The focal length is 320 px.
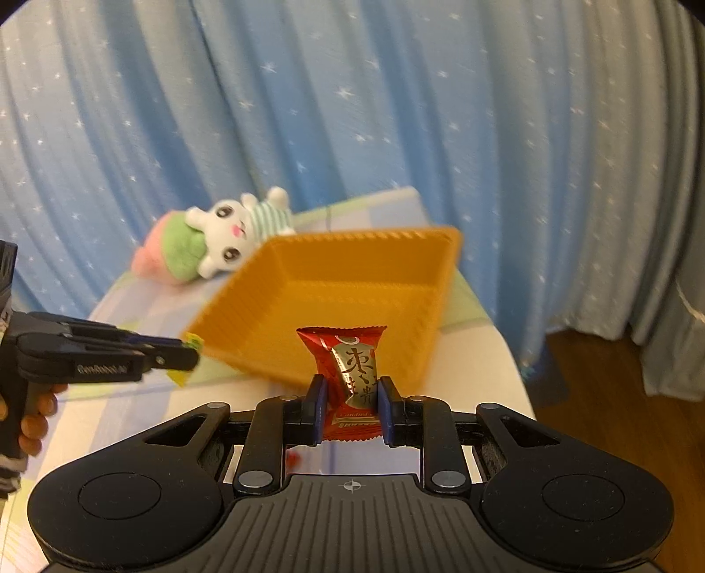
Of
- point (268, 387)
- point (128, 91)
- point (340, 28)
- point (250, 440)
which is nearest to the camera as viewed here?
point (250, 440)

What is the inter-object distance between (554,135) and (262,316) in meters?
0.77

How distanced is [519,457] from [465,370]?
24.3cm

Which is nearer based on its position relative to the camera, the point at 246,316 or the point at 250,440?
the point at 250,440

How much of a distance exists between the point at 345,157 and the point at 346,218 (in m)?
0.17

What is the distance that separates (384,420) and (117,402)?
0.47 meters

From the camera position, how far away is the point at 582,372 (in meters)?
0.98

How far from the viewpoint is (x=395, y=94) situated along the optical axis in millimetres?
572

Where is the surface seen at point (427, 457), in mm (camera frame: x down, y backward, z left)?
(33, -66, -17)

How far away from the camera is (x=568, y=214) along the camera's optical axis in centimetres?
79.5

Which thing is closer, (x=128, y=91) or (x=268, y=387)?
(x=268, y=387)

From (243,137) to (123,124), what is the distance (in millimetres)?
330

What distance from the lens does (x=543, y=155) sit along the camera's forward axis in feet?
1.89

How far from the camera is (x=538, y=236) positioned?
0.71 meters

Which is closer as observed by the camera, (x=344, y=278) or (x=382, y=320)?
(x=382, y=320)

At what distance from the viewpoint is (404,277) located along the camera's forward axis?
0.39 metres

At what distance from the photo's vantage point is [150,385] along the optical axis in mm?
395

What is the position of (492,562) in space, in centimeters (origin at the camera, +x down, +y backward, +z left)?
(3.8, -3.5, -2.1)

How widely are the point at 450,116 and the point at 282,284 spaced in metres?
0.54

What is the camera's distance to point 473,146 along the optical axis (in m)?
0.68

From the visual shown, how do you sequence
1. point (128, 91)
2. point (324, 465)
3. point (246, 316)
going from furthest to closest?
point (128, 91)
point (246, 316)
point (324, 465)

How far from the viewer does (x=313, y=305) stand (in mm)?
422

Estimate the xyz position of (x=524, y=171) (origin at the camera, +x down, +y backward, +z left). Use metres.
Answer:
(-0.309, -0.643, -0.398)
